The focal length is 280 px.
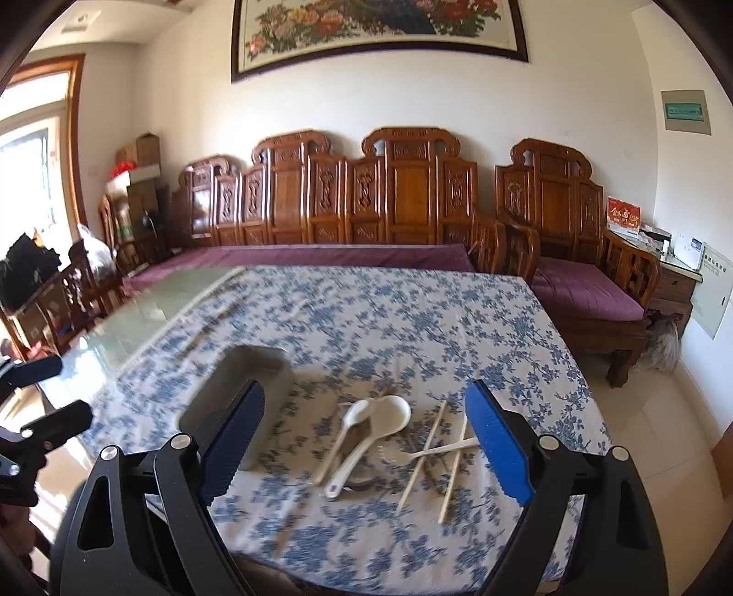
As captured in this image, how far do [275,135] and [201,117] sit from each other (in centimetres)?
68.4

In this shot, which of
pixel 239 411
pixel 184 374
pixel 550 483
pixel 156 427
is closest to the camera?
pixel 550 483

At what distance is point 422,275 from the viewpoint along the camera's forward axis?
32.36 inches

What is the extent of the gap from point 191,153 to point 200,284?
4.711 feet

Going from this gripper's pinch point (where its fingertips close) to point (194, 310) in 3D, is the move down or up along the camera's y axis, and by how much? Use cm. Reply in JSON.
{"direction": "up", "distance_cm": 3.3}

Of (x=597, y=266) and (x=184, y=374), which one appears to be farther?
(x=597, y=266)

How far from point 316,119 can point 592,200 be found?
1.642 metres

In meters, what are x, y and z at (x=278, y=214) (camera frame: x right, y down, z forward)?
(-0.509, -0.559, 1.552)

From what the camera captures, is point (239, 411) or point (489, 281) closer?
point (239, 411)

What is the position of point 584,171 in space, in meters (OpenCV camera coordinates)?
(1.226, -0.770, 1.072)

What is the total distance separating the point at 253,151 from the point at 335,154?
532 millimetres

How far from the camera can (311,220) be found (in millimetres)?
1519

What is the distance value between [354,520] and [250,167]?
1828 mm

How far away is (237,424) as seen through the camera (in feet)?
0.287

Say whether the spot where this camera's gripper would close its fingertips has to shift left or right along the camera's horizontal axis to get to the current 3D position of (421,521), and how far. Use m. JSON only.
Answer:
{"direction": "right", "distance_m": 0.062}

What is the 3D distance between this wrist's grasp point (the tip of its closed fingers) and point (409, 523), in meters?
0.240

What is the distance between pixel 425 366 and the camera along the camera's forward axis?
48.2 centimetres

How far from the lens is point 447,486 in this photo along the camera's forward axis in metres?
0.285

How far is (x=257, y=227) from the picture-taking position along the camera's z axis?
5.248 feet

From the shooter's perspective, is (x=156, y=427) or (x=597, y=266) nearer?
(x=156, y=427)

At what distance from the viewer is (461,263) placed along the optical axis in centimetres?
116.7

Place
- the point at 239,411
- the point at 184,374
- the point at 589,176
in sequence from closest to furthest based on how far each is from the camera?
the point at 239,411, the point at 184,374, the point at 589,176

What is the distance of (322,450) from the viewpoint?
1.128 ft

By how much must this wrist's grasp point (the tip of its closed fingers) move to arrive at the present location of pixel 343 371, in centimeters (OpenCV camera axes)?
(-3.8, 7.0, 35.3)

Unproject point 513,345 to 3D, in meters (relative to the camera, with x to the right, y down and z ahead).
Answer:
(0.302, 0.074, 0.514)

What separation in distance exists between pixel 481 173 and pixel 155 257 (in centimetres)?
215.5

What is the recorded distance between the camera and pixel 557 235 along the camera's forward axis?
1.229 meters
